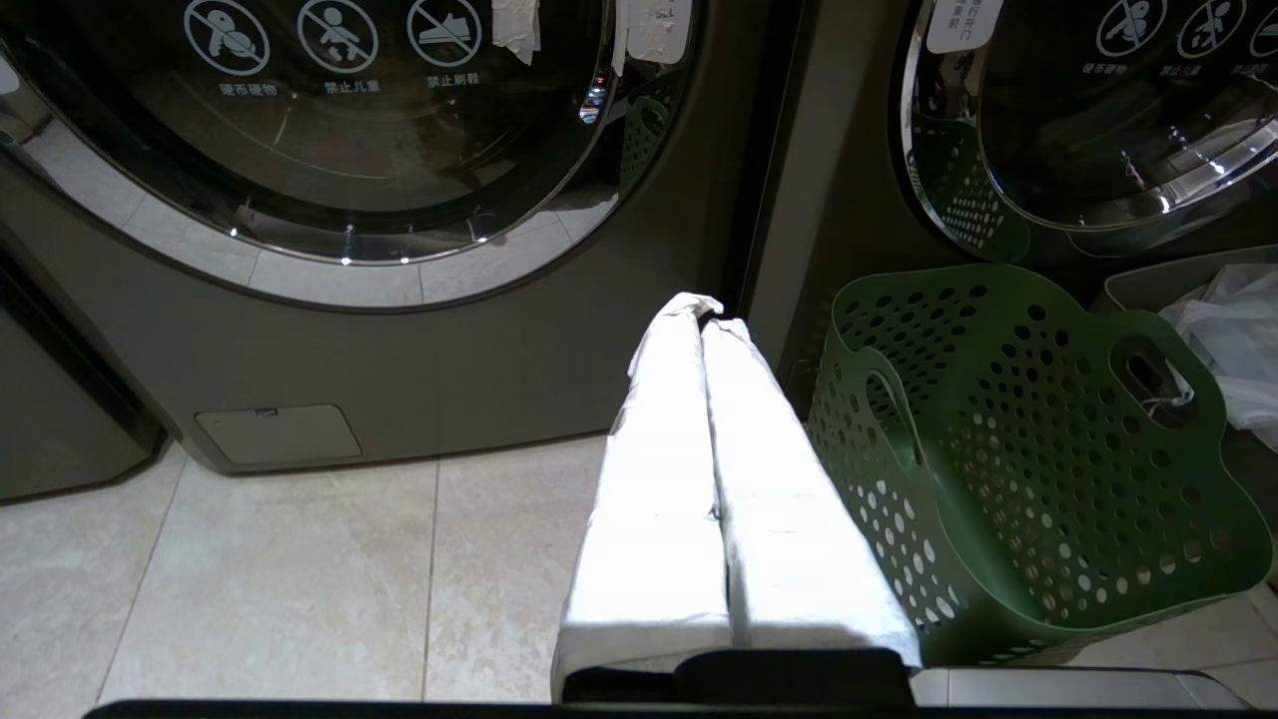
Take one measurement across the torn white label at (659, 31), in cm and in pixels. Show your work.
Physical size ≈ 4.8 cm
Endpoints: (627, 31), (688, 31)
Apparent size = 688 - 627 = 61 px
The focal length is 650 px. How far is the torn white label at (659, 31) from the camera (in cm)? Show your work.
Depth = focal length · physical size / apparent size = 650 · 4.8 / 61 = 51.1 cm
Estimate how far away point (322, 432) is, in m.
0.79
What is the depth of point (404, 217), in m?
0.63
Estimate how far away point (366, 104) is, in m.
0.52
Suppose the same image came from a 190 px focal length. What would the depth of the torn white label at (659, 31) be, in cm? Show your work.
Depth = focal length · physical size / apparent size = 190 · 4.8 / 61 = 15.0 cm
